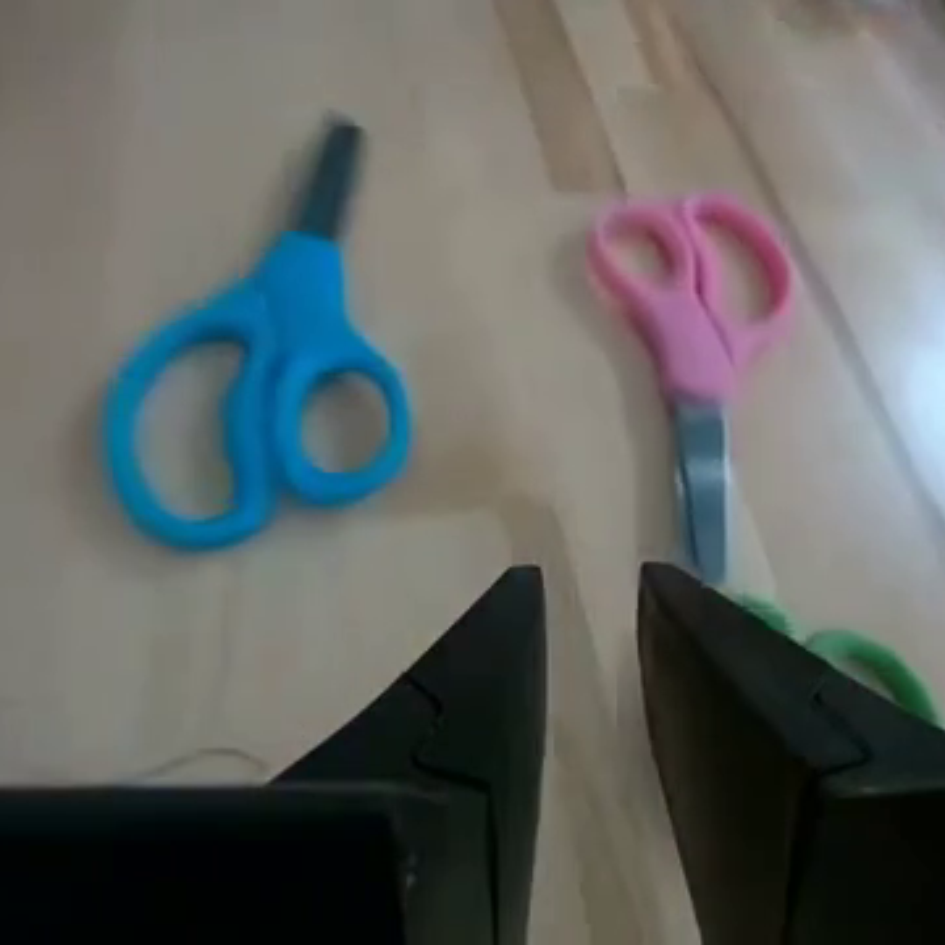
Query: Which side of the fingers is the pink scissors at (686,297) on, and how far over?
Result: right by 1.1 inches
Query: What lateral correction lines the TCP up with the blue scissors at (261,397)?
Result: left by 2.7 inches
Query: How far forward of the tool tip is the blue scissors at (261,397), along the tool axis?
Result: 3.1 inches
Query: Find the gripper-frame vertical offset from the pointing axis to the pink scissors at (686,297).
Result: up by 0.8 inches
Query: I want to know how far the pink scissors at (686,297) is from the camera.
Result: 8.7 inches
